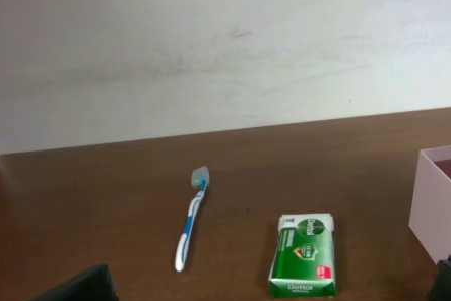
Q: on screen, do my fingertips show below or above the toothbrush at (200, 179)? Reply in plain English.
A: The fingertips appear below the toothbrush at (200, 179) in the picture.
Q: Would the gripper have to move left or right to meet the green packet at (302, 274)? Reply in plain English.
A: Pretty sure it's right.
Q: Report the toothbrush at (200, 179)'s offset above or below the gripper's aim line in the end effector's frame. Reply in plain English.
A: The up/down move of the end effector in its own frame that lines it up with the toothbrush at (200, 179) is 149 millimetres down.
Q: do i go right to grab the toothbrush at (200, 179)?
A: Nope
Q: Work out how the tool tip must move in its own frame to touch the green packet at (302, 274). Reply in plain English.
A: Go 23 millimetres right, 133 millimetres down and 139 millimetres forward.
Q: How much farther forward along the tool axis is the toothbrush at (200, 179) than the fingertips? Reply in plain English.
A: 334 millimetres forward.
